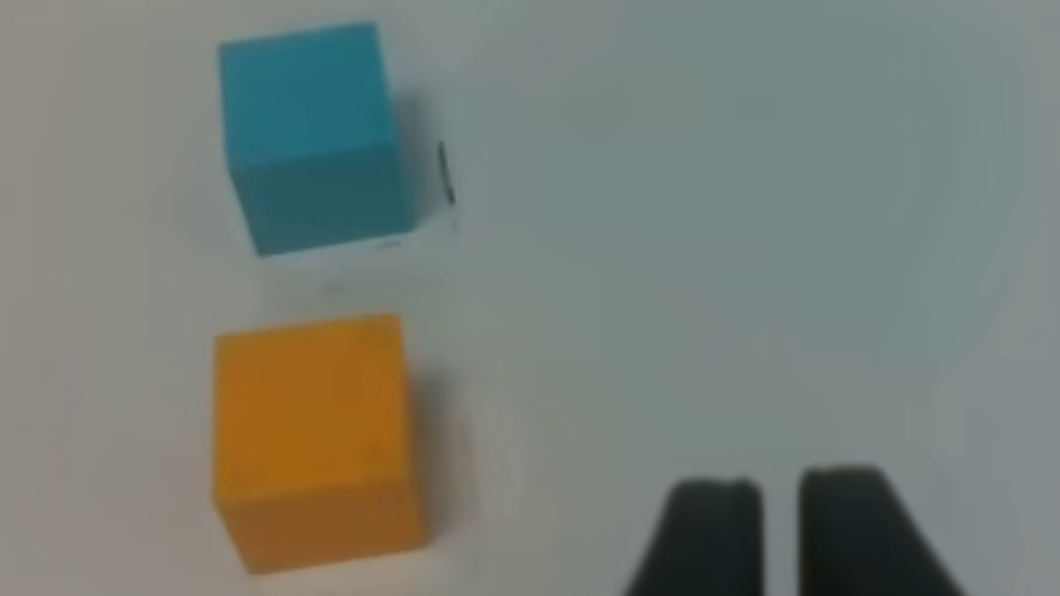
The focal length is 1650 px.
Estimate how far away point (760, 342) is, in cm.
41.6
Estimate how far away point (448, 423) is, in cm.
39.9
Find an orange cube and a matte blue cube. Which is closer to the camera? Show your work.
Orange cube: at (315, 480), depth ~ 34.9 cm
Matte blue cube: at (310, 125), depth ~ 40.3 cm
Comparison: 34.9 < 40.3
Closer: orange cube
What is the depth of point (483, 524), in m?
0.383
